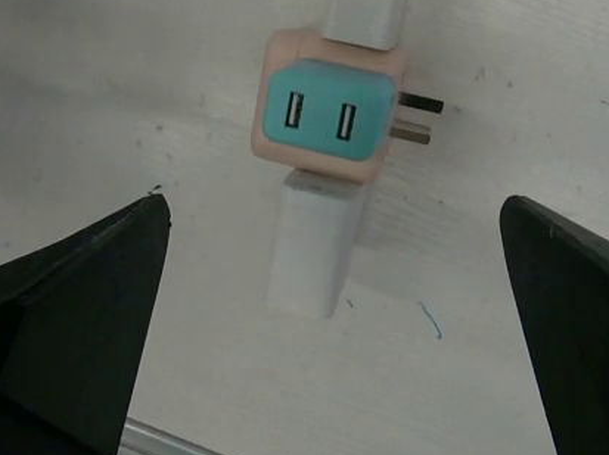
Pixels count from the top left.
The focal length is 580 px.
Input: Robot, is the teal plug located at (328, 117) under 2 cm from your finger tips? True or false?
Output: False
